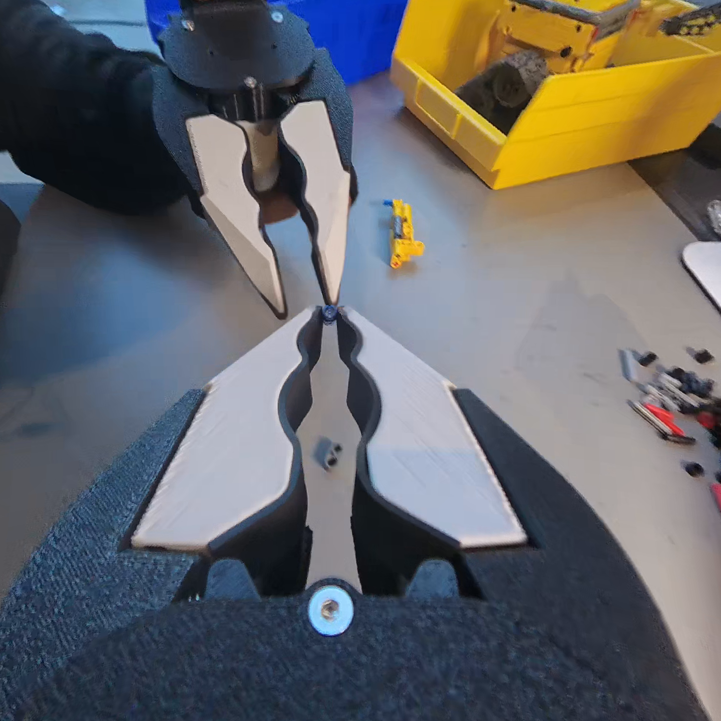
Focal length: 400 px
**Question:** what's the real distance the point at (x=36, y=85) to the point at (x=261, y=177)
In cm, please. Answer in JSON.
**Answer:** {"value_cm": 21.0}

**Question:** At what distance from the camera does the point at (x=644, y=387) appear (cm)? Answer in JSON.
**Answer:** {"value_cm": 27.7}

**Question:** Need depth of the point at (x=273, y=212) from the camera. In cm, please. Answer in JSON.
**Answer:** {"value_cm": 24.9}

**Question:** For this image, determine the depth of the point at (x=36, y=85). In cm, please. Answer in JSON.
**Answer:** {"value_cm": 27.5}

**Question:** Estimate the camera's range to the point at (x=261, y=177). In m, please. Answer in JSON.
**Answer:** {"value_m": 0.227}

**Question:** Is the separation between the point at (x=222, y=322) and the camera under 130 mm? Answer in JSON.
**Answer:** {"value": false}

